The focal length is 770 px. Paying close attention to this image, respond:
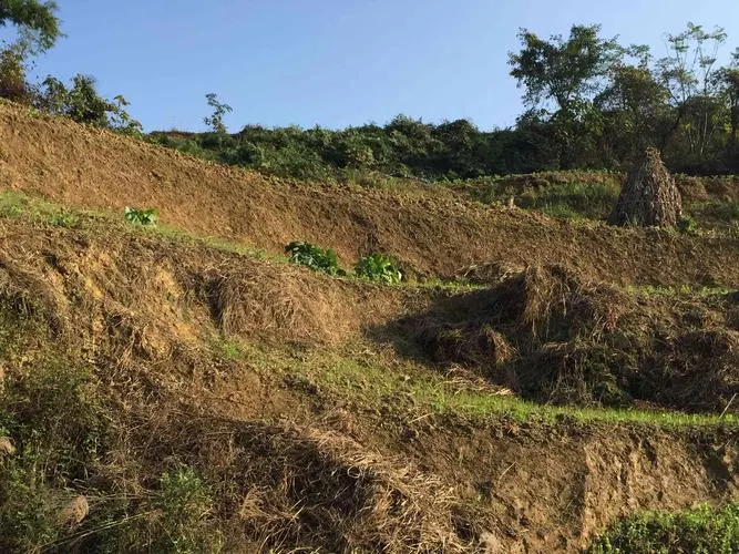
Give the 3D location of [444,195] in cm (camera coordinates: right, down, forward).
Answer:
(179, -194, 1842)

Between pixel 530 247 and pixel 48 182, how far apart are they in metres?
7.74

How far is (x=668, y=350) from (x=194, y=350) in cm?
488

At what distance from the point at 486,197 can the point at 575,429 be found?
1297 centimetres

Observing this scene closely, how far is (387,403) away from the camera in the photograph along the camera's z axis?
21.2 ft

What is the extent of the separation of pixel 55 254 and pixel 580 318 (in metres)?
5.25

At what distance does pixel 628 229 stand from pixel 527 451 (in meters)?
8.85

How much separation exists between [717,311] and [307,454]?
228 inches

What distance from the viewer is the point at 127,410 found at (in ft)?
17.9

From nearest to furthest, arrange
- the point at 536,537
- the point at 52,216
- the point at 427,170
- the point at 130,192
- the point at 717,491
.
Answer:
1. the point at 536,537
2. the point at 717,491
3. the point at 52,216
4. the point at 130,192
5. the point at 427,170

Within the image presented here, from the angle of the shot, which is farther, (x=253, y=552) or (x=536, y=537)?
(x=536, y=537)

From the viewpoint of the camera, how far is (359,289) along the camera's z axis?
899cm

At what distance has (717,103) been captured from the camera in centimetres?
2498

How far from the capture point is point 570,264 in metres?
13.0

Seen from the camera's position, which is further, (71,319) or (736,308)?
(736,308)

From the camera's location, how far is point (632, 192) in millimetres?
15000

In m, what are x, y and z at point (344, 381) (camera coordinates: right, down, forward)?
(-0.22, 0.92, 6.83)

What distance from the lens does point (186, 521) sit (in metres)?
4.41

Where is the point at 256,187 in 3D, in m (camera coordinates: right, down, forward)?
(-1.96, -1.54, 13.41)

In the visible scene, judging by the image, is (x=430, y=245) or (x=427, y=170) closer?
(x=430, y=245)

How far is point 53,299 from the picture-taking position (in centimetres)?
589

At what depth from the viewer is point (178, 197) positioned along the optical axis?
40.0 ft

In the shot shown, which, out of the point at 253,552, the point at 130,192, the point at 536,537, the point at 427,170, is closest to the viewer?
the point at 253,552
